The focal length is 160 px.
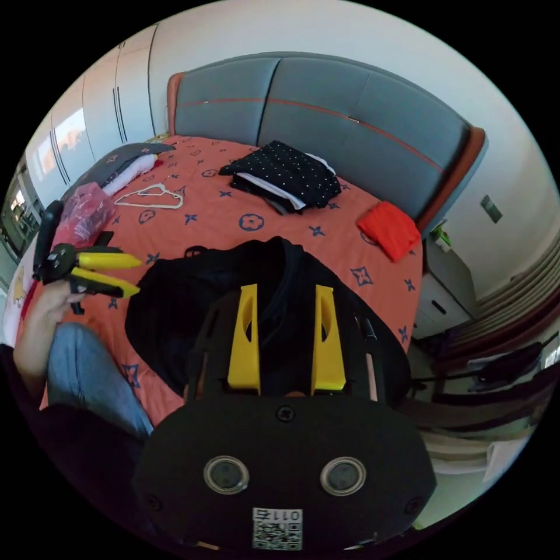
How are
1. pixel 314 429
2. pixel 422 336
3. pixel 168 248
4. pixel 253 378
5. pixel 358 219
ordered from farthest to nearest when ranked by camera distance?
pixel 422 336
pixel 358 219
pixel 168 248
pixel 253 378
pixel 314 429

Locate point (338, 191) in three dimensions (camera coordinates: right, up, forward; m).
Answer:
(0.211, 0.348, 0.531)

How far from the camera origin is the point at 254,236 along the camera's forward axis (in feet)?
1.423

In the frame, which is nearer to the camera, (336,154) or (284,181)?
(284,181)

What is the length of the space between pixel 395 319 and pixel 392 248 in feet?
0.797

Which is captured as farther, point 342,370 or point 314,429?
point 342,370

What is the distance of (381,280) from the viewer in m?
0.425

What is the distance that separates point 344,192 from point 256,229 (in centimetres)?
43.4

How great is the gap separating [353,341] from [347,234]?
1.614 ft

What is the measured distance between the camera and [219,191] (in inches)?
19.93

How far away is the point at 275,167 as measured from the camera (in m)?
0.451

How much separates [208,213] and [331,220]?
39.6cm

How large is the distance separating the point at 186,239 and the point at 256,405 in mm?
467

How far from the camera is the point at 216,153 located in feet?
2.143

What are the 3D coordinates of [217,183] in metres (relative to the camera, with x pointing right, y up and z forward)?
(-0.245, 0.389, 0.528)

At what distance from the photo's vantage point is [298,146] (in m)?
0.645

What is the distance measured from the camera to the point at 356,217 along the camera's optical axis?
1.754ft

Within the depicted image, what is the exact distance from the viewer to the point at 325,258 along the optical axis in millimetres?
432

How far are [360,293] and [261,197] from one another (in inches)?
17.26

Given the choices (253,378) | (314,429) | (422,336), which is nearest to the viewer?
(314,429)

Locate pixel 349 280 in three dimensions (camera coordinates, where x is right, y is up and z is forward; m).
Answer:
(0.180, 0.014, 0.409)

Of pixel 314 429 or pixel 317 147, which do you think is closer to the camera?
pixel 314 429

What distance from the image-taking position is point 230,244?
1.352ft
